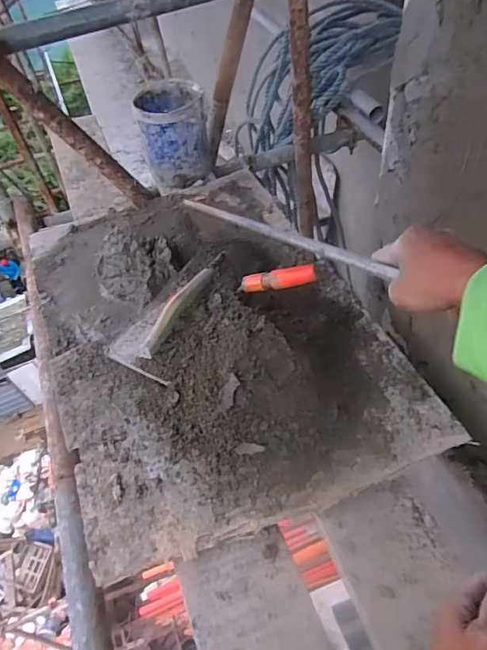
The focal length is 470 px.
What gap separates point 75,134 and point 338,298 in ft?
2.205

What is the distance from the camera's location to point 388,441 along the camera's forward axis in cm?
71.3

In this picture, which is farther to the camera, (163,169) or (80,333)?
(163,169)

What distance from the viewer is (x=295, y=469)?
693 mm

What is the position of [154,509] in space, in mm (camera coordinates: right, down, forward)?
(-129, 266, 677)

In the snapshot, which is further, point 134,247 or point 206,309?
point 134,247

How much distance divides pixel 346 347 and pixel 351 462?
0.661ft

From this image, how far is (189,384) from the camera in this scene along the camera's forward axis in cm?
77.2

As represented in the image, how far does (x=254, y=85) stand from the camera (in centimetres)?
160.6

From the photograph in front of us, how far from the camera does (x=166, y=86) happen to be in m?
1.166

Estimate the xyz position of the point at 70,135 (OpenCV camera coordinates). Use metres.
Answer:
(-0.376, -0.413, 1.020)

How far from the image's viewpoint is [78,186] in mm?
1266

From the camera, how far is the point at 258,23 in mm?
1681

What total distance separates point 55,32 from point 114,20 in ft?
0.400

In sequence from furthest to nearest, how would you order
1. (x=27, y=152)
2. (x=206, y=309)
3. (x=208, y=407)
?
(x=27, y=152) → (x=206, y=309) → (x=208, y=407)

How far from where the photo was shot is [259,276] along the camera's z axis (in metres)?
0.818

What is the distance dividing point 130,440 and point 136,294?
30.4 cm

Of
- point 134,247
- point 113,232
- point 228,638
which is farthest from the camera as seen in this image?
point 113,232

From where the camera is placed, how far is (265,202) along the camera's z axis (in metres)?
1.117

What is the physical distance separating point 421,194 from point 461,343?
50.5 cm

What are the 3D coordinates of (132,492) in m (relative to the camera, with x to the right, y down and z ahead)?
(-0.165, 0.250, 0.698)

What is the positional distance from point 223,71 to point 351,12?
1.930ft

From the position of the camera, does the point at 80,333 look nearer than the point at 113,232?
Yes
